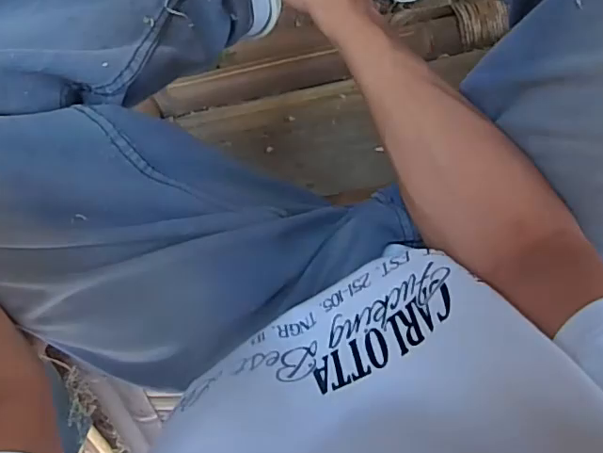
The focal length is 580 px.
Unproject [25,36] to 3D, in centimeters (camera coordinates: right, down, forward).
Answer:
(-17.3, -11.4, 31.9)

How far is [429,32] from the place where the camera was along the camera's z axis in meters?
0.787

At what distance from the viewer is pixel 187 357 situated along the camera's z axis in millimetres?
351

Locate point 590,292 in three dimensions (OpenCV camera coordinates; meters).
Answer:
(0.130, 0.036, 0.239)

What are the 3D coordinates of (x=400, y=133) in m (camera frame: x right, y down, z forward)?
(0.061, -0.056, 0.351)

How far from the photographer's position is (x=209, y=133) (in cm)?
88.5

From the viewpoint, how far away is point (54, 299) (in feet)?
0.961

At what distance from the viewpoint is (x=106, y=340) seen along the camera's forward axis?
1.063 ft

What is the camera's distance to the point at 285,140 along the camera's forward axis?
2.948 feet

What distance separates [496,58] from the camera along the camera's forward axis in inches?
11.88

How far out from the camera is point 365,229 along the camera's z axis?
0.372 meters

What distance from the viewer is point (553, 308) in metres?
0.241
